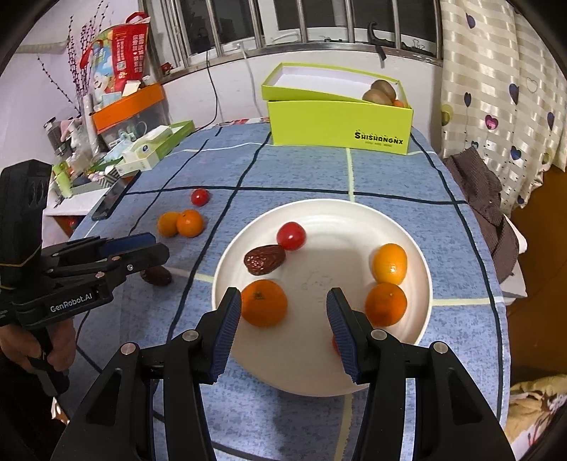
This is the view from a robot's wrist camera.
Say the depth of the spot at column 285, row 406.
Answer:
Roughly 5.1in from the viewpoint.
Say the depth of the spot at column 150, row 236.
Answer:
Roughly 7.3in from the viewpoint.
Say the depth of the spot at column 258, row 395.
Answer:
Roughly 5.4in from the viewpoint.
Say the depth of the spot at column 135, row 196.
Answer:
Roughly 14.6in from the viewpoint.
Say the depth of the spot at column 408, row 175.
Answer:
Roughly 11.7in from the viewpoint.
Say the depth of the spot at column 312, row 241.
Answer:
Roughly 9.1in from the viewpoint.
